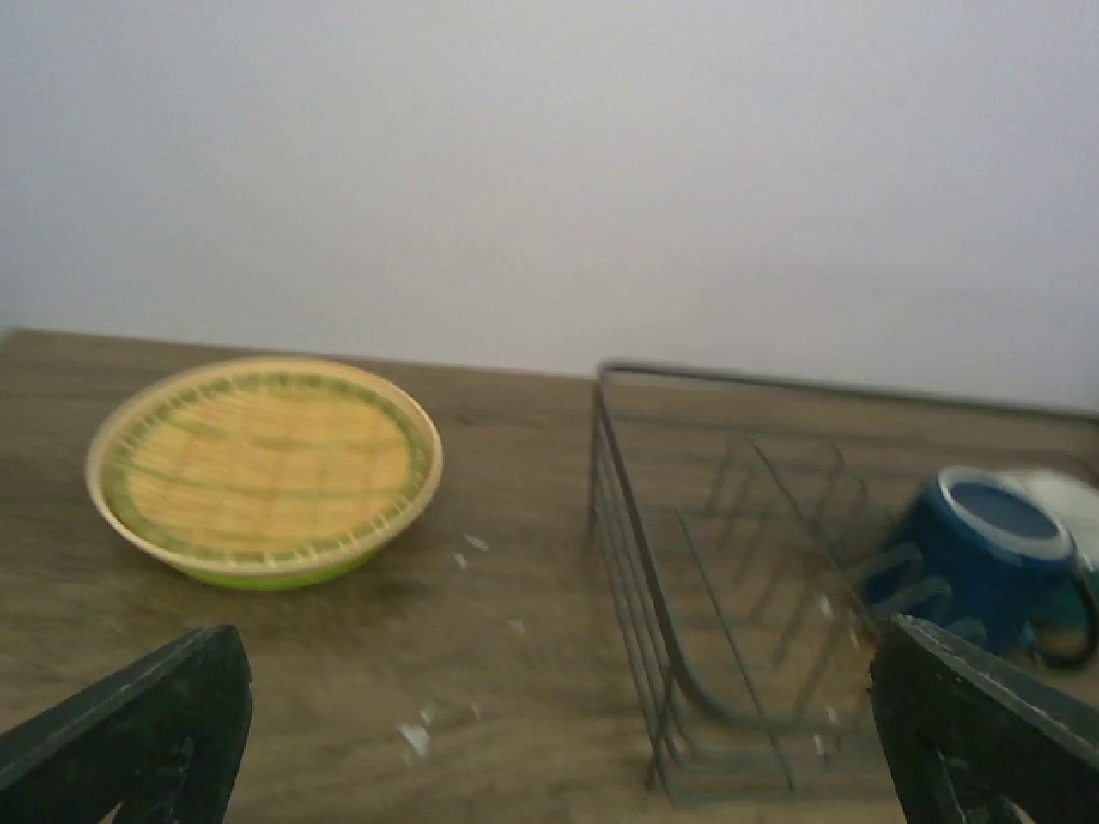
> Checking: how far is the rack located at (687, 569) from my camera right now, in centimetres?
around 45.0 cm
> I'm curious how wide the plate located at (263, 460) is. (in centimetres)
around 19.3 cm
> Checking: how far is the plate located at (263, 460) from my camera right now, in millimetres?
around 423 mm
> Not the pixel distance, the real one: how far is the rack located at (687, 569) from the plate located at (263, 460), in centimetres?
around 28.4 cm
